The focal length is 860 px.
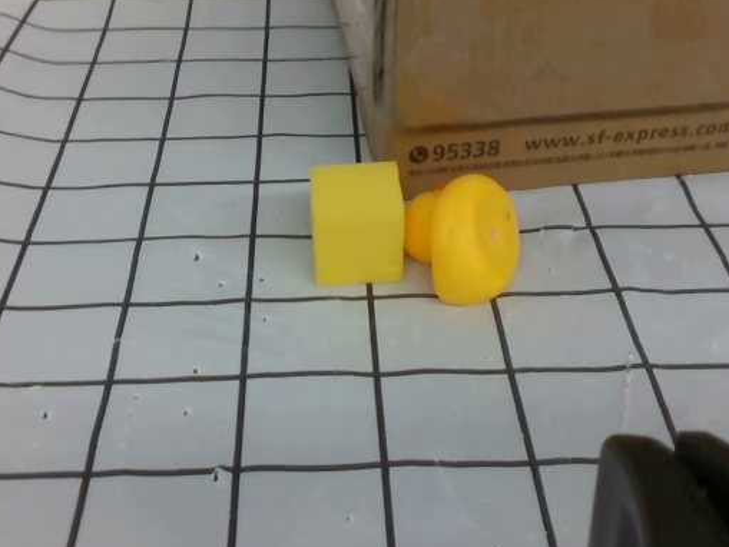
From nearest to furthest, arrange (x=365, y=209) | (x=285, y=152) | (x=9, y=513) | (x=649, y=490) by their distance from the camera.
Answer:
(x=649, y=490)
(x=9, y=513)
(x=365, y=209)
(x=285, y=152)

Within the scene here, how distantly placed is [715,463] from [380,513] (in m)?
0.190

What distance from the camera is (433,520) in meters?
0.278

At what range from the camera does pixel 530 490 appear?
28.7cm

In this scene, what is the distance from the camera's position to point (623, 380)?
32.4 centimetres

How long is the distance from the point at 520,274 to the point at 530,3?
0.360ft

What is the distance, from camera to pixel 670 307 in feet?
1.161

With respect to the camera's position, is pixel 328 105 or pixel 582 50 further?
pixel 328 105

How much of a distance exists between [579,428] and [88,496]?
169mm

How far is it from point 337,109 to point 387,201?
0.467 ft

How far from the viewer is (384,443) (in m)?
0.301

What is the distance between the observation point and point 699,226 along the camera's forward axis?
0.392 metres

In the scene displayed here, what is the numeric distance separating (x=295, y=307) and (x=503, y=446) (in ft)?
0.336

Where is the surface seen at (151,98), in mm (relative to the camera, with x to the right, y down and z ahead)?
(-119, -98, 481)

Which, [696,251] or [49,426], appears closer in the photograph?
[49,426]

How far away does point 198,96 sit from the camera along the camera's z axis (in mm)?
482

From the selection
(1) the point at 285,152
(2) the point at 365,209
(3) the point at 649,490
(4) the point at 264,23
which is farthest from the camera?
(4) the point at 264,23

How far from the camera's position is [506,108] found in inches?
15.10

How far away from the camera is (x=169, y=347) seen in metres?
0.335

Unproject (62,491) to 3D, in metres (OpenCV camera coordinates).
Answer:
(-0.100, 0.073, 0.284)

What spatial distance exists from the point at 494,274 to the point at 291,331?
0.274 feet

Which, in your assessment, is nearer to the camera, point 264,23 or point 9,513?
point 9,513

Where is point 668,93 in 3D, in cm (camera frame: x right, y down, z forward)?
(13.3, -7.9, 39.0)
